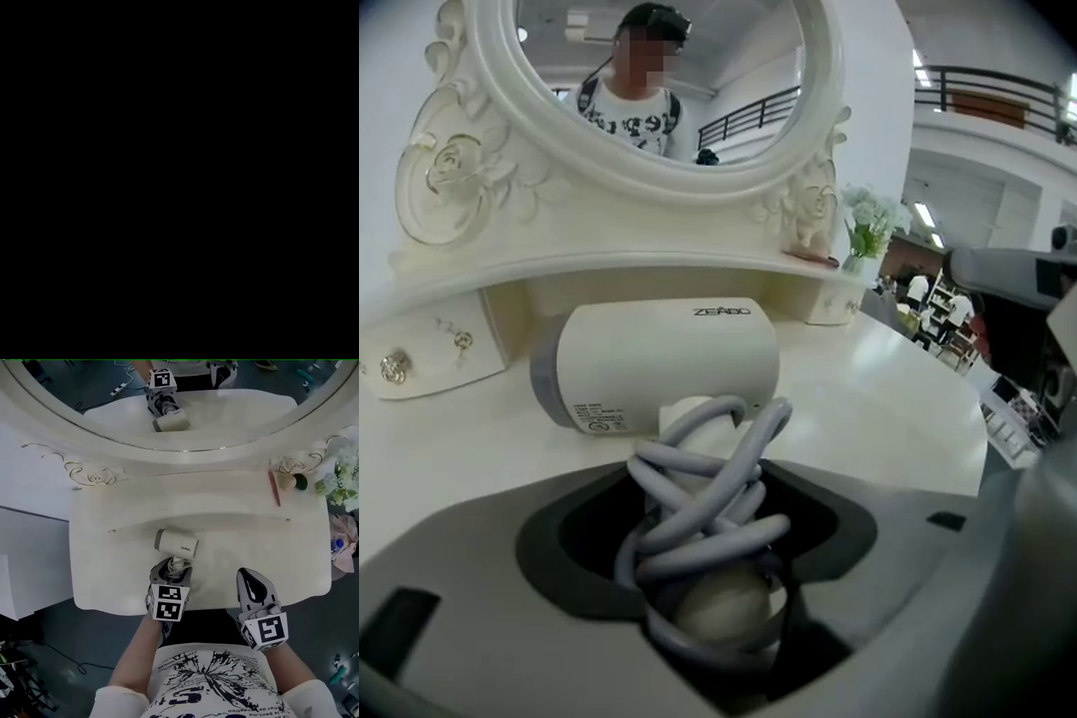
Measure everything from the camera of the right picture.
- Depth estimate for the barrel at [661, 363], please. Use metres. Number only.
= 0.090
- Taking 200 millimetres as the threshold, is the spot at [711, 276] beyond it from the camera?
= Yes.
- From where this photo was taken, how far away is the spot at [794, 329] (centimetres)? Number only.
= 30.7
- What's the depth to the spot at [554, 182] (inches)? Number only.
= 5.6
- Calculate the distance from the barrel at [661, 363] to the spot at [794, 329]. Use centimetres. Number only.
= 26.2
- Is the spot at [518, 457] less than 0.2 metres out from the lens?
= Yes.
